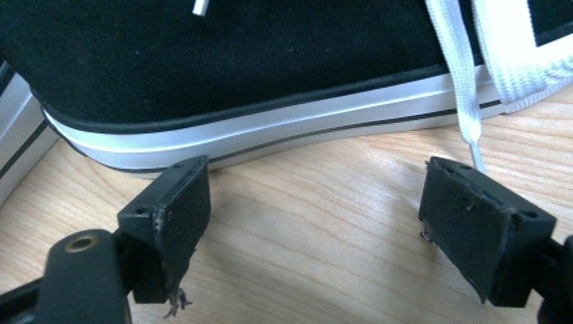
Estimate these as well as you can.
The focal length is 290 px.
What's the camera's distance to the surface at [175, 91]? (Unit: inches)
3.0 inches
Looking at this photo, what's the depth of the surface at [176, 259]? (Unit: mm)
67 millimeters
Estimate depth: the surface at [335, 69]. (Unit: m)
0.087 meters
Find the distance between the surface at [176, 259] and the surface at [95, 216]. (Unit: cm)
5.8 centimeters
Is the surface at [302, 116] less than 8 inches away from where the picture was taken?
yes
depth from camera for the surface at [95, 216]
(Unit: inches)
4.1 inches
